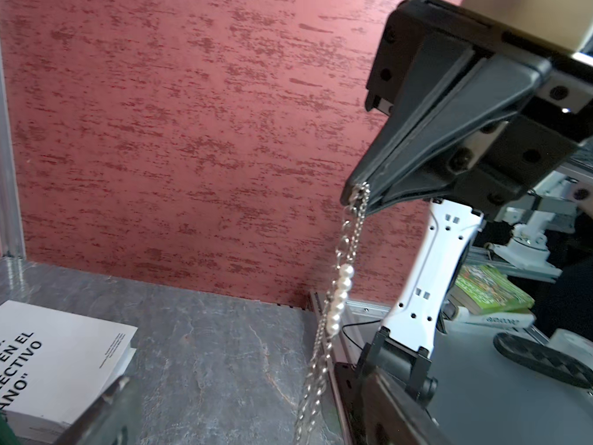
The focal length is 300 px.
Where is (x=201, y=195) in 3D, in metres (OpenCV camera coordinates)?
(-0.216, -0.056, 0.641)

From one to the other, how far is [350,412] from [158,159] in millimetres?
564

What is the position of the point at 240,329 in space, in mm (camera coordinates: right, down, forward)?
(-114, 197, 577)

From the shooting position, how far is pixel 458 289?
818 millimetres

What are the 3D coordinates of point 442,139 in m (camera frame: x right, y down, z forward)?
(0.057, -0.031, 0.129)

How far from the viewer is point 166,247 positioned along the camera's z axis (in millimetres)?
674

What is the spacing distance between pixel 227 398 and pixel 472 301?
0.624 meters

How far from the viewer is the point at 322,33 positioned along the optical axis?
0.564 m

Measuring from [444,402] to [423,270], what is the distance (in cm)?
27.0

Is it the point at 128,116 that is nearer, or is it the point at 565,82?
the point at 565,82

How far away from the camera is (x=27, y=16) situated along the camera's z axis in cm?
48.4

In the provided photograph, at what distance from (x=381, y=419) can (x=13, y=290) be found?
704mm

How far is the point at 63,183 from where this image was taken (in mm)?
594

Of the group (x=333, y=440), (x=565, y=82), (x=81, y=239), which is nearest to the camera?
(x=565, y=82)

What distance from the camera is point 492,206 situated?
17.5 centimetres

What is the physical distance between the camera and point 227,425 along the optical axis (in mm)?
404

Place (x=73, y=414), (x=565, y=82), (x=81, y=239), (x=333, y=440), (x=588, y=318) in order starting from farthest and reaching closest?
1. (x=588, y=318)
2. (x=81, y=239)
3. (x=333, y=440)
4. (x=73, y=414)
5. (x=565, y=82)

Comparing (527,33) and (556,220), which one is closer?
(527,33)

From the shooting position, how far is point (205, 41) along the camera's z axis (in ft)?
1.775

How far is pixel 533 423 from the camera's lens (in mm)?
566

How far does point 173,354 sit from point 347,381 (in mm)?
298

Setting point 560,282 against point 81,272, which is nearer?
point 81,272

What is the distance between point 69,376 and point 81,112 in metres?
0.477
